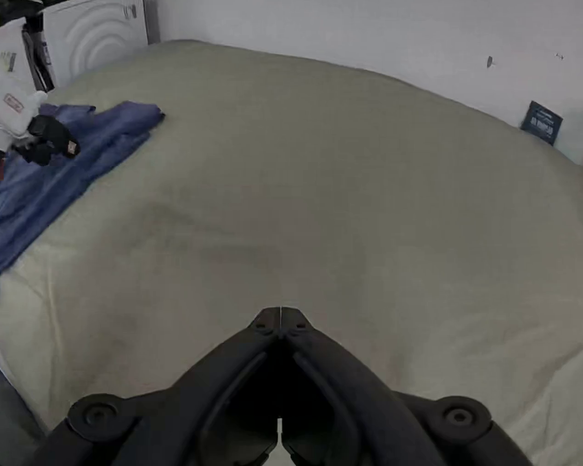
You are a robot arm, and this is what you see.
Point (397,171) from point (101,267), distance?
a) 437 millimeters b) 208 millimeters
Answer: a
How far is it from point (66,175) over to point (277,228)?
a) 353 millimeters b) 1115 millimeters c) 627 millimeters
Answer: a
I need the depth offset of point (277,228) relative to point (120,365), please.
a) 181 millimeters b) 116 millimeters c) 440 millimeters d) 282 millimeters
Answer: b
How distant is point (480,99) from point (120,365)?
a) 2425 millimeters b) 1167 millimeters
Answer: b
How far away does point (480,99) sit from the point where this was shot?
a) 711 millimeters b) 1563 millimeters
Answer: a
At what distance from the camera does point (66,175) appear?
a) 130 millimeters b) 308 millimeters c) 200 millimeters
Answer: b
